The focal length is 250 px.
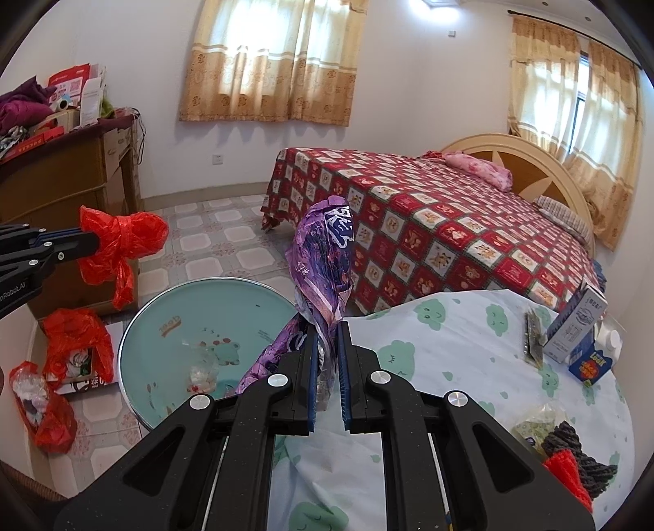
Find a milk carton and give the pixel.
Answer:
(576, 327)

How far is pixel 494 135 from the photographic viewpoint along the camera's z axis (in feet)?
5.94

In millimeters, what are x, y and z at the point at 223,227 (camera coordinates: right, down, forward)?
(-678, -276, 1611)

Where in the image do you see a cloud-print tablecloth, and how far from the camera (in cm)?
(450, 347), 25.7 cm

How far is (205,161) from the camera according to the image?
5.745 feet

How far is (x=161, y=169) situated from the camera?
1564 millimetres

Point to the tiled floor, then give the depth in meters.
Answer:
[245,233], 1.583 meters

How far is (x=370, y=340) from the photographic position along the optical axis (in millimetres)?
269

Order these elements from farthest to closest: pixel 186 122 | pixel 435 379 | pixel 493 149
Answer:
pixel 493 149 > pixel 186 122 > pixel 435 379

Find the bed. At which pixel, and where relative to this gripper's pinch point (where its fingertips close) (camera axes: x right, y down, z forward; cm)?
(450,229), offset (33.9, -14.1, 48.5)

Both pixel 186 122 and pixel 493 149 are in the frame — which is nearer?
pixel 186 122

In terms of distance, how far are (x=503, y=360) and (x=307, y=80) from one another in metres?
2.25

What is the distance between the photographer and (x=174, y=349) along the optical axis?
11.77 inches

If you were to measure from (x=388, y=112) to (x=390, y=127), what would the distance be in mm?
192

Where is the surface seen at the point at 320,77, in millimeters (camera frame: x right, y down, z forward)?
(-29, -1671, 1750)

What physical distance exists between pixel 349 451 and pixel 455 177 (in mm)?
1750

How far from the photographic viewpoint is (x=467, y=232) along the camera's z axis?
0.60 meters

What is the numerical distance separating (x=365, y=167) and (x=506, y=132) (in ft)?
6.42

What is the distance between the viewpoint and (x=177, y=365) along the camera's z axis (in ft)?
1.01

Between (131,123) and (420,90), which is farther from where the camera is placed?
(420,90)

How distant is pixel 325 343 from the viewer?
0.389 ft

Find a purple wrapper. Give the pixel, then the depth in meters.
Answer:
(323, 262), 0.135 meters
